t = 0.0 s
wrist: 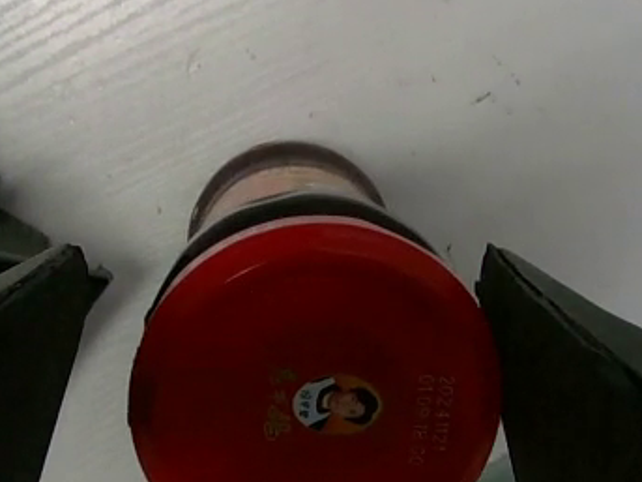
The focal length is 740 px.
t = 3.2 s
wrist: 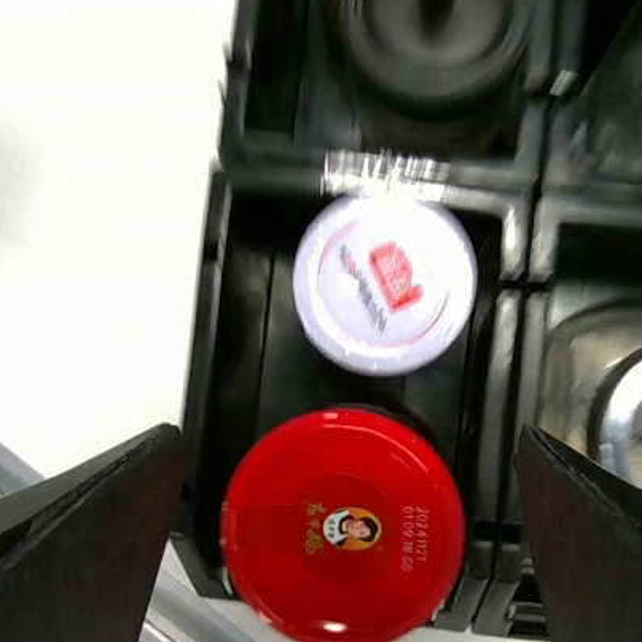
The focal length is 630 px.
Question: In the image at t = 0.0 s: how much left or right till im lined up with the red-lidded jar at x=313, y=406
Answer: Right: 0.7 centimetres

